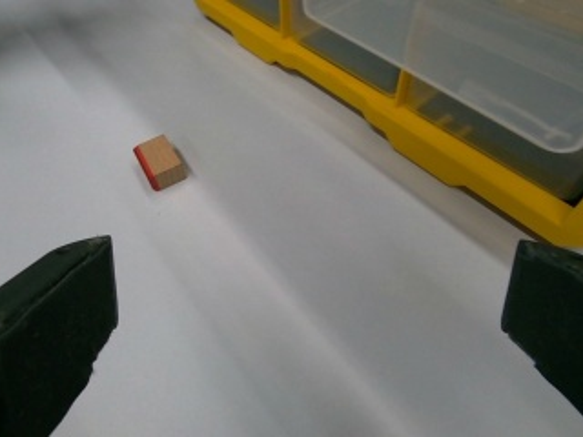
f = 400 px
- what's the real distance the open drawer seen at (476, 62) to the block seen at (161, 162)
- 19.5 cm
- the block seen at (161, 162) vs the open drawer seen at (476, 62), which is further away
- the block
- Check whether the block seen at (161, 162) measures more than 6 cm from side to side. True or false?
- false
